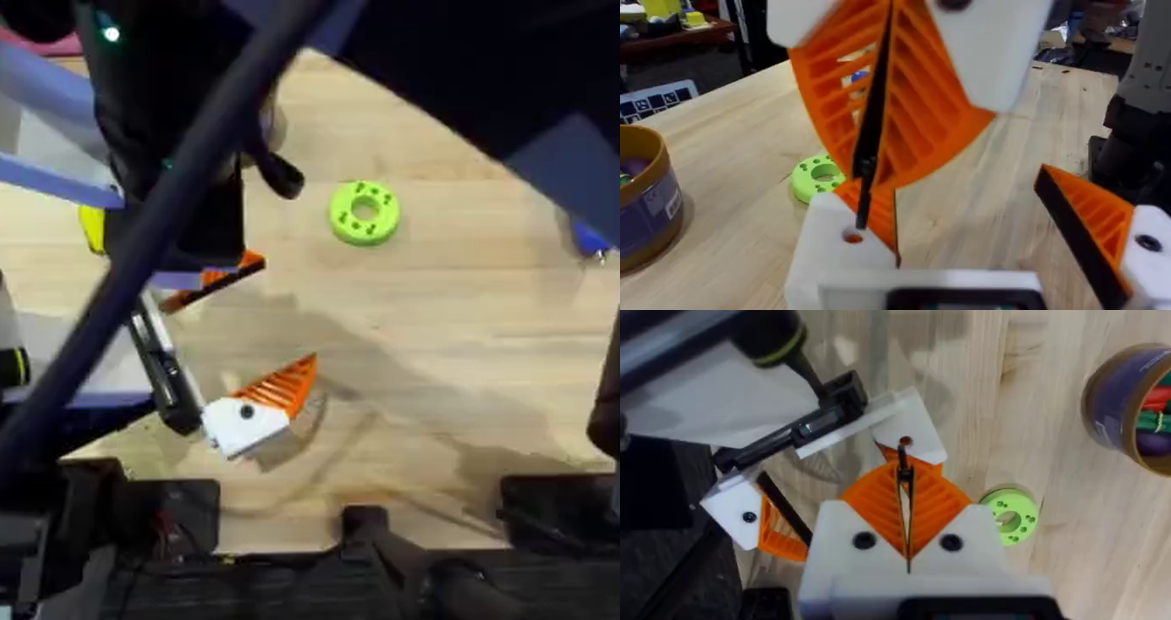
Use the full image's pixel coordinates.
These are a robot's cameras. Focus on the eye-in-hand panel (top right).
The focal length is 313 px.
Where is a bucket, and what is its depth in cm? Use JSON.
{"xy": [641, 207], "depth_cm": 28.3}
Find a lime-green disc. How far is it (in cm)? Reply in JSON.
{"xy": [820, 176], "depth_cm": 43.1}
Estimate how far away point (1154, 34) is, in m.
0.319
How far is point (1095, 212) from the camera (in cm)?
15.8
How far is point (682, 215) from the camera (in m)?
0.349
